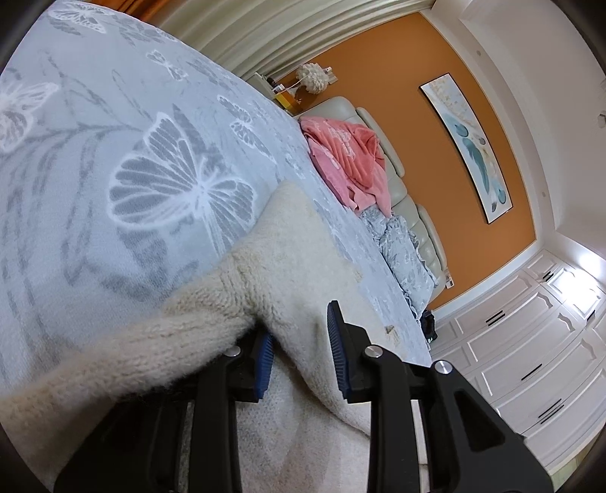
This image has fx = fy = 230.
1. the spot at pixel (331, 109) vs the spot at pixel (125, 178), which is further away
Of the spot at pixel (331, 109) and the spot at pixel (125, 178), the one with the larger depth is the spot at pixel (331, 109).
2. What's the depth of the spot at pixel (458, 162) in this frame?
The spot at pixel (458, 162) appears at a camera distance of 5.5 feet.
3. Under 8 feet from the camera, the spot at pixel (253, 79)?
Yes.
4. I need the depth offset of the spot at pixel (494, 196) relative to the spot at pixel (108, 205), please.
Behind the spot at pixel (108, 205), at a greater camera distance, sits the spot at pixel (494, 196), by 5.3 feet.
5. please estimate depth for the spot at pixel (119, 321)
The distance from the camera to the spot at pixel (119, 321) is 0.2 feet.
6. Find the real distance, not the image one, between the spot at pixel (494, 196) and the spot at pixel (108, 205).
The spot at pixel (494, 196) and the spot at pixel (108, 205) sit about 8.5 feet from each other.
